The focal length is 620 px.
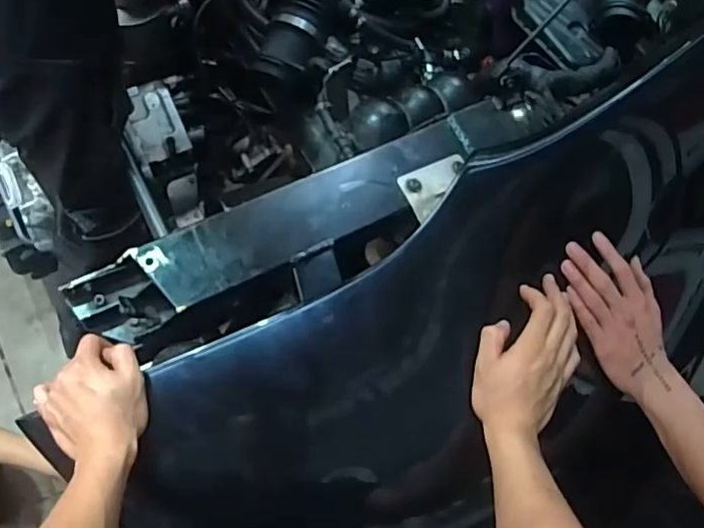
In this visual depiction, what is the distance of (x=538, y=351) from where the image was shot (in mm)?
568

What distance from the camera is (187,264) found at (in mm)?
603

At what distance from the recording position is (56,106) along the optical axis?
0.632m

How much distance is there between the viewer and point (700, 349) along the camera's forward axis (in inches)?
33.44

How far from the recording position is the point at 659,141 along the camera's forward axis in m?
0.997

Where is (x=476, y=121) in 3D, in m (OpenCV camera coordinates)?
(0.165, -0.174, 0.756)

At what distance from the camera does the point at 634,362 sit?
0.617 meters

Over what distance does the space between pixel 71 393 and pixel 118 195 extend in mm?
390

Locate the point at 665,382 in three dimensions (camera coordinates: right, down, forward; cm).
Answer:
(35.3, 12.6, 60.0)

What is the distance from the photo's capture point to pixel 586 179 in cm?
96.2

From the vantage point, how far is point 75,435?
1.597 ft

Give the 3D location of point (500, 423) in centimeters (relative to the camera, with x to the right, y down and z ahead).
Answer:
(14.4, 14.4, 54.7)

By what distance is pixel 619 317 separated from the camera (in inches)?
24.26
